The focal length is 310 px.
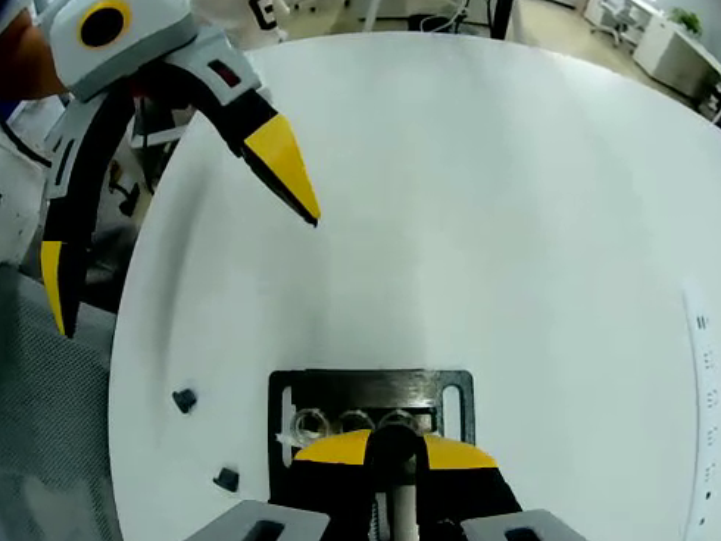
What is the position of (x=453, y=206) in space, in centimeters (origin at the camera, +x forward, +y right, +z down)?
(24.7, 7.7, -5.4)

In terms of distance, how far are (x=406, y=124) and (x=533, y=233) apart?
16.5 cm

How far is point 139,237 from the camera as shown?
0.908ft

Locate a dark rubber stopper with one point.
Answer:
[398,454]

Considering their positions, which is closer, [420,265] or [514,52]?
[420,265]

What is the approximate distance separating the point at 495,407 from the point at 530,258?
0.120 m

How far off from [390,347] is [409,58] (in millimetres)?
375

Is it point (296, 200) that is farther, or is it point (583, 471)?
point (583, 471)

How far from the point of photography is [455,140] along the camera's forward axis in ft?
0.914

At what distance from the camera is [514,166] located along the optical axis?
0.852 feet

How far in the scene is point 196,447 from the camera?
190 mm

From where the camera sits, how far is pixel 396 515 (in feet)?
0.452

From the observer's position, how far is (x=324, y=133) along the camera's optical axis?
29.9cm

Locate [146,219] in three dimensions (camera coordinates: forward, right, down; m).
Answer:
(0.285, -0.238, -0.058)

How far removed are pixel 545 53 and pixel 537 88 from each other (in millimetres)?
149

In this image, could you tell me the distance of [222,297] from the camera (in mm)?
237

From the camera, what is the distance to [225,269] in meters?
0.247

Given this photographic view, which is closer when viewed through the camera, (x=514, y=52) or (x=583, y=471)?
(x=583, y=471)
